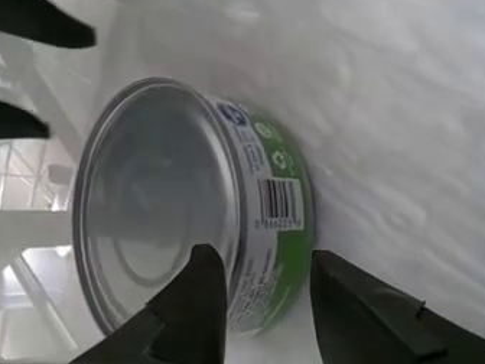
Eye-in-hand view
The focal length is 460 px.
### Tell me how far into the scene the can sits, measured from the camera. Reply in plain English.
Along the camera's viewing axis, the can is 12.4 cm out.

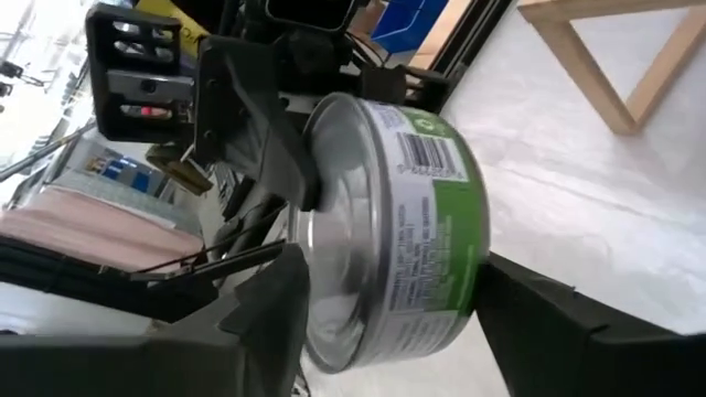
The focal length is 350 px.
### Tell me how far into the scene the can sits, measured from the camera. Reply in plain English.
Along the camera's viewing axis, the can is 8.5 cm out.

